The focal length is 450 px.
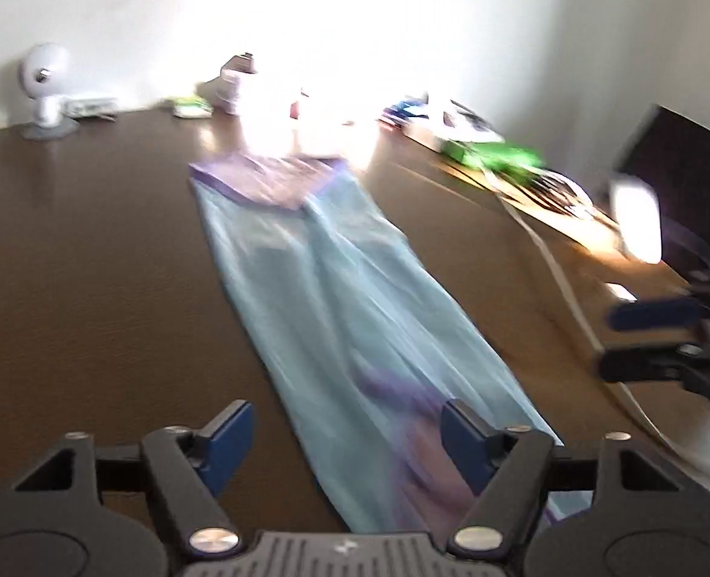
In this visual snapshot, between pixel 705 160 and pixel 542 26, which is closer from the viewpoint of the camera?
pixel 705 160

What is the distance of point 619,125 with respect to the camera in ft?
3.42

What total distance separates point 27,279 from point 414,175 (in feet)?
1.37

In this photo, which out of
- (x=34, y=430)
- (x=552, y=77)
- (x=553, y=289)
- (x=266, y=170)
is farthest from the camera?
(x=552, y=77)

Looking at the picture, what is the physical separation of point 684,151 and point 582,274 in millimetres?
644

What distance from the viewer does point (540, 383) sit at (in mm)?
268

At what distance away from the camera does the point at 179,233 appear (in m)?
0.34

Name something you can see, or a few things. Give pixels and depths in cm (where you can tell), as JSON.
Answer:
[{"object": "small white fan", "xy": [46, 87], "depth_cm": 43.5}, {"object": "light blue garment", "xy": [350, 311], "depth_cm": 29.0}, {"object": "dark wooden table", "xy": [14, 281], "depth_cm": 25.2}, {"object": "white cable", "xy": [567, 293]}]

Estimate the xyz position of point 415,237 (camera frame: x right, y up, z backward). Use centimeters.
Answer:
(5.3, 4.4, -39.1)

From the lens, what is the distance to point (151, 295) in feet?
0.89

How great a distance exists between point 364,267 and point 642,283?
1.019ft

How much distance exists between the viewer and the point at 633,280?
41.5cm

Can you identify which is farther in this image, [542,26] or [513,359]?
[542,26]

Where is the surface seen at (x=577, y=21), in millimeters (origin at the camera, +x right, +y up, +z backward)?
(501, 600, -797)

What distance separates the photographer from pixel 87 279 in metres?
0.27

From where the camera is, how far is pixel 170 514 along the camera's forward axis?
0.06 meters

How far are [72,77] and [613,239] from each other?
780mm

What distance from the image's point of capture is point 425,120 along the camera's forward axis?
0.64 meters
